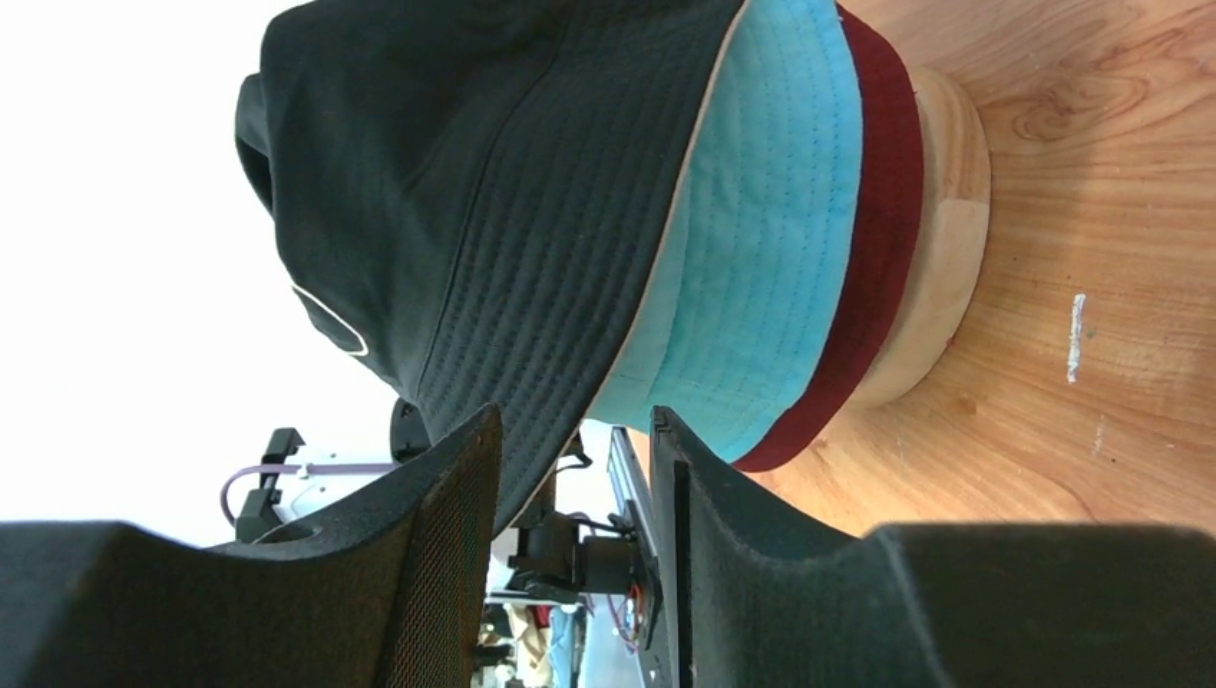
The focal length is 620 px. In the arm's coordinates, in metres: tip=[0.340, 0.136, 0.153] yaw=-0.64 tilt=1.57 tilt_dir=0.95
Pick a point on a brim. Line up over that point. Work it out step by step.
Brim: pixel (588, 156)
Spot straight below the gripper: (1087, 474)
Gap right in the image ≈ 0.036 m (as if seen from straight overhead; perspective puts the point's pixel left of the landing spot)
Gap up in the image ≈ 0.055 m
Image right, in the arm's axes = (cos(yaw), sin(yaw)) = (cos(-0.64), sin(-0.64)) = (0.802, -0.597)
Image up, in the arm's axes = (-sin(yaw), cos(yaw)) = (0.597, 0.802)
Move = gap right * image right + gap up * image up = 0.036 * (0.802, -0.597) + 0.055 * (0.597, 0.802) = (0.062, 0.023) m
Target = tip + move = (0.340, 0.136) + (0.062, 0.023) = (0.402, 0.159) m
Distance to move = sqrt(0.062^2 + 0.023^2) = 0.066 m
Lined up to begin with (within 0.02 m)? 0.066 >= 0.02, so no
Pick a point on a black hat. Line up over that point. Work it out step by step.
Black hat: pixel (466, 132)
Spot straight below the gripper: (1087, 474)
Gap right in the image ≈ 0.026 m (as if seen from straight overhead; perspective puts the point's pixel left of the landing spot)
Gap up in the image ≈ 0.072 m
Image right, in the arm's axes = (cos(yaw), sin(yaw)) = (cos(-0.64), sin(-0.64)) = (0.802, -0.597)
Image up, in the arm's axes = (-sin(yaw), cos(yaw)) = (0.597, 0.802)
Move = gap right * image right + gap up * image up = 0.026 * (0.802, -0.597) + 0.072 * (0.597, 0.802) = (0.064, 0.042) m
Target = tip + move = (0.340, 0.136) + (0.064, 0.042) = (0.404, 0.178) m
Distance to move = sqrt(0.064^2 + 0.042^2) = 0.077 m
Lined up to begin with (within 0.02 m)? 0.077 >= 0.02, so no
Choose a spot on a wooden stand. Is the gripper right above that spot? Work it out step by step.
Wooden stand: pixel (951, 240)
Spot straight below the gripper: (1087, 474)
Gap right in the image ≈ 0.009 m (as if seen from straight overhead; perspective puts the point's pixel left of the landing spot)
Gap up in the image ≈ 0.083 m
Image right, in the arm's axes = (cos(yaw), sin(yaw)) = (cos(-0.64), sin(-0.64)) = (0.802, -0.597)
Image up, in the arm's axes = (-sin(yaw), cos(yaw)) = (0.597, 0.802)
Move = gap right * image right + gap up * image up = 0.009 * (0.802, -0.597) + 0.083 * (0.597, 0.802) = (0.057, 0.061) m
Target = tip + move = (0.340, 0.136) + (0.057, 0.061) = (0.397, 0.197) m
Distance to move = sqrt(0.057^2 + 0.061^2) = 0.083 m
Lined up (within 0.02 m)? 0.083 >= 0.02, so no
